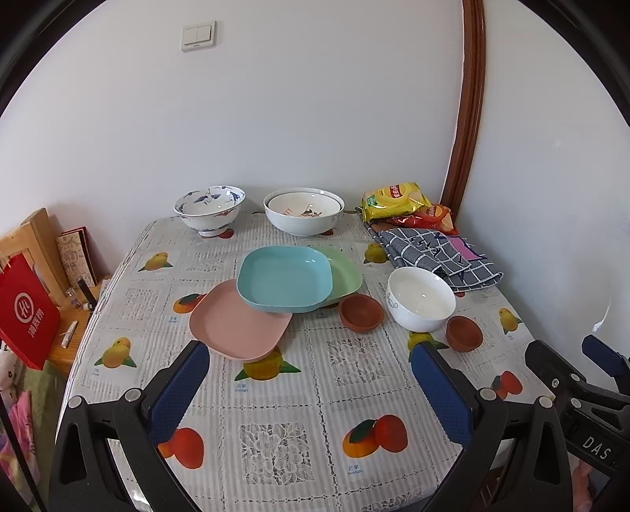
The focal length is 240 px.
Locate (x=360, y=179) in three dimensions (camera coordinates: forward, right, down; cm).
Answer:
(67.7, 14.8, -28.5)

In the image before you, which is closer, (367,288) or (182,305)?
(182,305)

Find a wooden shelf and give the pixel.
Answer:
[47,252]

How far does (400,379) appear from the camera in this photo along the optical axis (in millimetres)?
298

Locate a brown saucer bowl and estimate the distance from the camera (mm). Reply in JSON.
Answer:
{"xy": [361, 314], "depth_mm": 378}

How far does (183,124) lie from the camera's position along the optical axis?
1.591 feet

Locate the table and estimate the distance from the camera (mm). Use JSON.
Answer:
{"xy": [276, 433], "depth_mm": 236}

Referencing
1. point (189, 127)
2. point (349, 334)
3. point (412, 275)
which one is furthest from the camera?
point (189, 127)

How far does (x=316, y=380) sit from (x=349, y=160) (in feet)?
1.919

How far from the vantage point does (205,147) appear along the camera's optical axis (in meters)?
0.539

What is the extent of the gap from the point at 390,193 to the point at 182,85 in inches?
25.16

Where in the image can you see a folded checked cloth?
(437, 256)

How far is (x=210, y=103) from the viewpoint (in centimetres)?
46.9

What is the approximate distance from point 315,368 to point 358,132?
1.984 ft

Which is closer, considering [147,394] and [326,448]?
[147,394]

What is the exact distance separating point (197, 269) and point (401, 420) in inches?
17.28

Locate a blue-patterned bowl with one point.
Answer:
[210,209]

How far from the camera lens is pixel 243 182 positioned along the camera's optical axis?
621mm

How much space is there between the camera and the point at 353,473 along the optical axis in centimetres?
20.1

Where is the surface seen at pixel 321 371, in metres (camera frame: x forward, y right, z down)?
(0.309, 0.013, 0.130)

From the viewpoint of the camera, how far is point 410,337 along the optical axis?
359 millimetres

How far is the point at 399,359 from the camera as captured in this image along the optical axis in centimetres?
32.5

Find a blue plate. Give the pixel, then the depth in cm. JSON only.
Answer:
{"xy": [284, 279], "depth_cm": 39.1}
